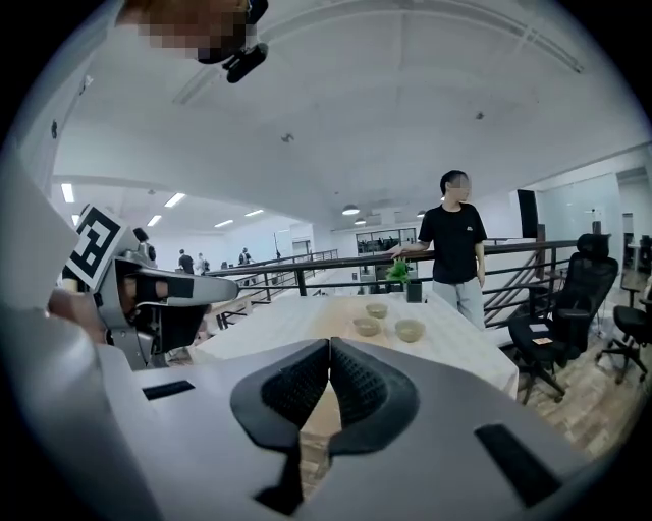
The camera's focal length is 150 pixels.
Prompt: what is distance between the surface at x=215, y=357 and the surface at x=462, y=239
Tell me briefly.
Response: Around 57.6 inches.

Prompt: Depth order question: does the surface at x=462, y=277 come after the surface at x=386, y=342 going away from the camera? Answer yes or no.
Response: Yes

Prompt: distance from camera to the surface at x=296, y=306? Tell me briefly.
Response: 37.2 inches or so.

